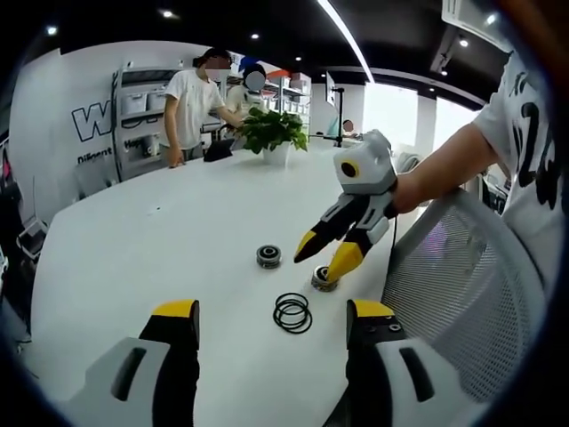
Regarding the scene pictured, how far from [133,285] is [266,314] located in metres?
0.233

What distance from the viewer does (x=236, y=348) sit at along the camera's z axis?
6.93 inches

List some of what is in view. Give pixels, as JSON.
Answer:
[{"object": "rings", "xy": [292, 312]}]

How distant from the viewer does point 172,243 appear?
344 millimetres

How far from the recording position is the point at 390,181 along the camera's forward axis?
0.216 meters

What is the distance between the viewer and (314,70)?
397.8 centimetres

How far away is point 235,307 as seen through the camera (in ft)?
0.754

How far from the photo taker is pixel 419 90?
3138 millimetres

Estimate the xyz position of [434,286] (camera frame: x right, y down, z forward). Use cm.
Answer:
(21.9, 10.1, 18.9)

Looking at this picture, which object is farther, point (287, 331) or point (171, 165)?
point (171, 165)

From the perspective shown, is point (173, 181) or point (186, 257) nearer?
point (186, 257)

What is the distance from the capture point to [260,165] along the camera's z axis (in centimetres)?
93.7

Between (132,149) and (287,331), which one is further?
(132,149)

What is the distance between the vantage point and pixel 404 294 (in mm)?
234

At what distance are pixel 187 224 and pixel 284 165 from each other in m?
0.634

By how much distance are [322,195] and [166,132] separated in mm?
957

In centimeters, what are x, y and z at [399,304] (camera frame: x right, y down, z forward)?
(18.2, 13.6, 22.4)

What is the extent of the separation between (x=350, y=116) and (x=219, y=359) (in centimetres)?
572.6
